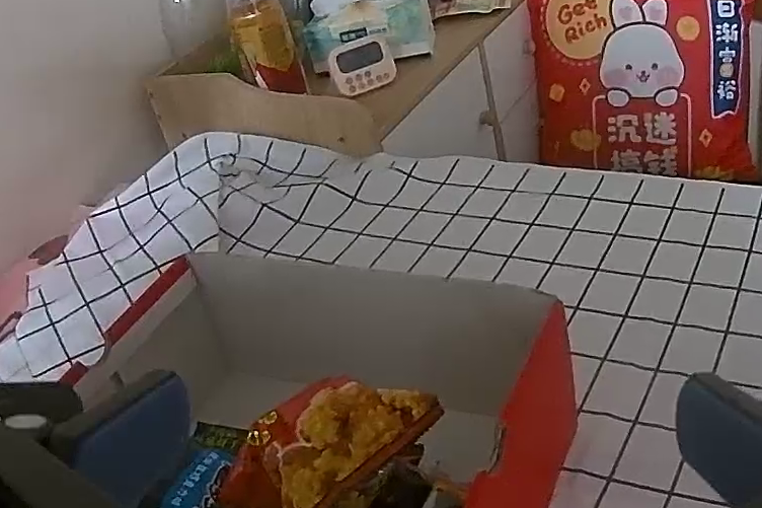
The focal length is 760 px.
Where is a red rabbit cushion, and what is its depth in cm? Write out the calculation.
Location: (640, 63)
Opposite edges: (537, 76), (745, 74)
Apparent span = sqrt((745 - 537)**2 + (76 - 74)**2) = 208 px
True span ~ 32.8 cm
Depth = focal length * true span / apparent span = 760 * 32.8 / 208 = 119.8 cm
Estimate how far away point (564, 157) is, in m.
1.204
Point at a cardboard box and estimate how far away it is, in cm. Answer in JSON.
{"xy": [246, 329], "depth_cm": 53.1}
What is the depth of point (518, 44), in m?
1.139
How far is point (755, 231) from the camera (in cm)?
58.0
